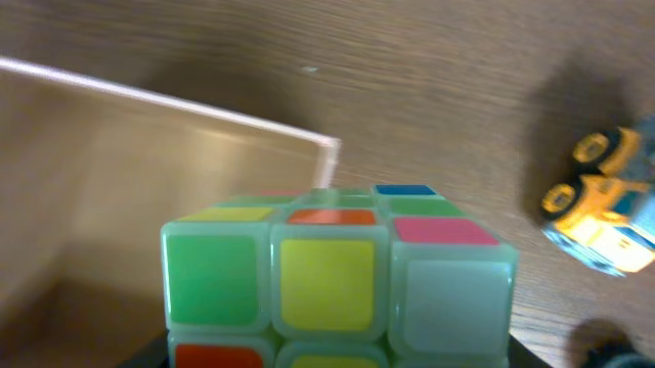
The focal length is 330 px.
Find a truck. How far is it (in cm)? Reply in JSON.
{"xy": [597, 205], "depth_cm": 20.6}
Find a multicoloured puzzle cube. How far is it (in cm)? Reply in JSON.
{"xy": [323, 277], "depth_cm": 5.8}
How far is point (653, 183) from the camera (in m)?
0.187
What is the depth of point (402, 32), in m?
0.255
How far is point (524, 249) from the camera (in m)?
0.250
